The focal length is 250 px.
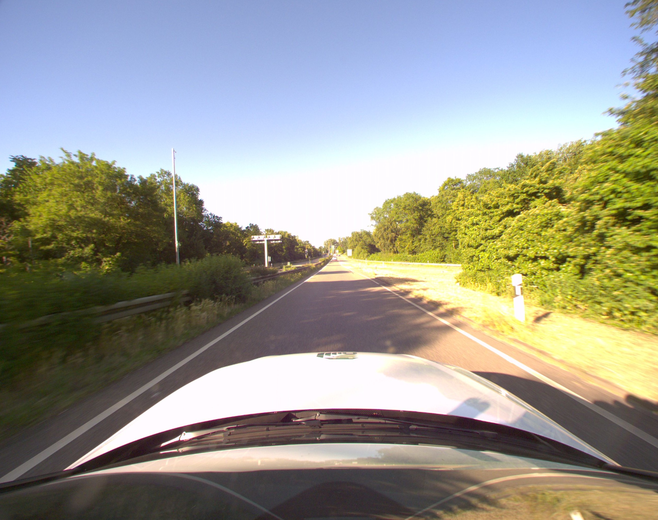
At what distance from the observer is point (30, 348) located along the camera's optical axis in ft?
10.4

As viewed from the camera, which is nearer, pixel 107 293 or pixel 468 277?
pixel 107 293

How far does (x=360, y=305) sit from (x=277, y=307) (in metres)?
2.76

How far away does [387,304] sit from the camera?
27.6 feet

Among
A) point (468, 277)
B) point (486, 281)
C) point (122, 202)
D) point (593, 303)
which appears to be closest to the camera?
point (593, 303)

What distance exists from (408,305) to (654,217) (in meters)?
5.90

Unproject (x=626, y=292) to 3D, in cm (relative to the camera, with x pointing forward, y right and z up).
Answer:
(561, 667, -76)

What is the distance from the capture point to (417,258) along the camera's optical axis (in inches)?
2158

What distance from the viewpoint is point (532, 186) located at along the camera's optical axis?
11.0 m

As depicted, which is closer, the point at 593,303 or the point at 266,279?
the point at 593,303

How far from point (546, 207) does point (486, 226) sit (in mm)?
3153

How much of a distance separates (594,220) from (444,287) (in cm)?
785

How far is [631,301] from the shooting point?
18.1ft

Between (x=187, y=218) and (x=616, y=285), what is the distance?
2546 inches

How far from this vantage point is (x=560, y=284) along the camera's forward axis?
25.2 ft

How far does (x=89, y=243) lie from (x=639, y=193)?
2636 centimetres

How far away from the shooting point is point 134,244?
19233mm

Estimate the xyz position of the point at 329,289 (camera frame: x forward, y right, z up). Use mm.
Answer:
(12786, -227, -1593)

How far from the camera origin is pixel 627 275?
18.2 feet

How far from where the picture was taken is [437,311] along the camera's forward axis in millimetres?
7118

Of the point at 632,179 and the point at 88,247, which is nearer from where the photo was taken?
the point at 632,179

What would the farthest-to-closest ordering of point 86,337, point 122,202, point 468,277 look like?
point 122,202 > point 468,277 > point 86,337

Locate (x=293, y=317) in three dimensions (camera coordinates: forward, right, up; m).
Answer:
(6.70, -1.09, -1.58)
